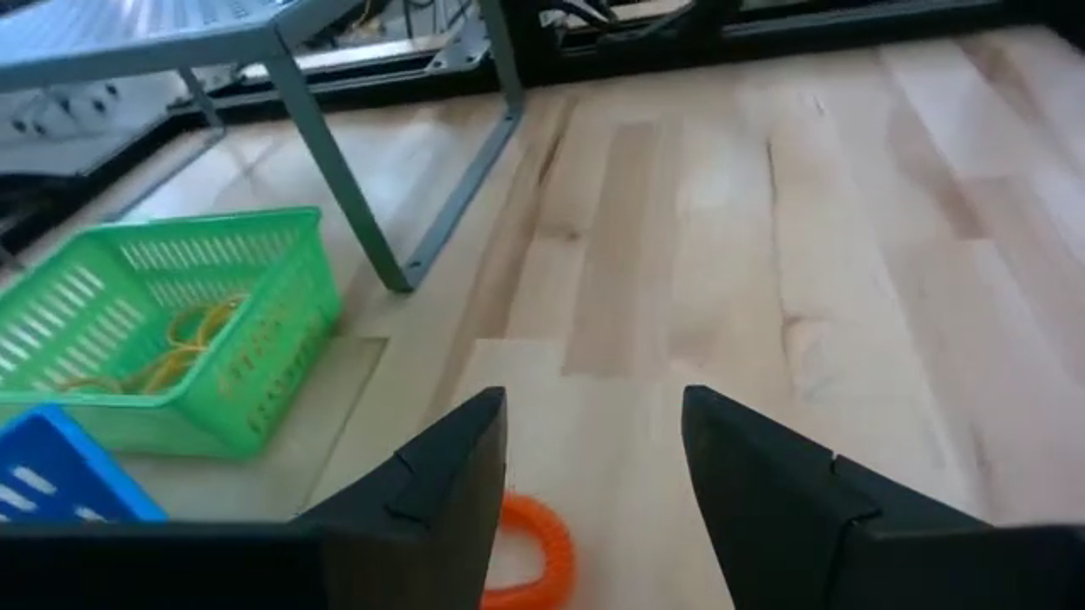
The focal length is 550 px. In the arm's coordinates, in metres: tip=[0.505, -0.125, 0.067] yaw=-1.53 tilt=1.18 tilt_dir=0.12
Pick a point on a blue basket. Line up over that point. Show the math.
Blue basket: at (65, 483)
Spot straight below the gripper: (631, 572)
Offset right in the image: about -0.190 m
Offset up in the image: about 0.031 m
Image right, in the arm's axes = (cos(yaw), sin(yaw)) = (cos(-1.53), sin(-1.53)) = (0.041, -0.999)
Image up, in the arm's axes = (-sin(yaw), cos(yaw)) = (0.999, 0.041)
Move = offset right * image right + offset up * image up = -0.190 * (0.041, -0.999) + 0.031 * (0.999, 0.041) = (0.023, 0.191) m
Target = tip + move = (0.505, -0.125) + (0.023, 0.191) = (0.528, 0.066) m
Distance to move = sqrt(0.023^2 + 0.191^2) = 0.192 m
Lined up before moving (within 0.02 m)? 0.192 >= 0.02, so no
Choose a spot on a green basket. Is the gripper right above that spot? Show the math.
Green basket: at (92, 305)
Spot straight below the gripper: (631, 572)
Offset right in the image: about -0.262 m
Offset up in the image: about 0.143 m
Image right, in the arm's axes = (cos(yaw), sin(yaw)) = (cos(-1.53), sin(-1.53)) = (0.041, -0.999)
Image up, in the arm's axes = (-sin(yaw), cos(yaw)) = (0.999, 0.041)
Move = offset right * image right + offset up * image up = -0.262 * (0.041, -0.999) + 0.143 * (0.999, 0.041) = (0.132, 0.268) m
Target = tip + move = (0.505, -0.125) + (0.132, 0.268) = (0.637, 0.143) m
Distance to move = sqrt(0.132^2 + 0.268^2) = 0.299 m
Lined up (within 0.02 m)? 0.299 >= 0.02, so no
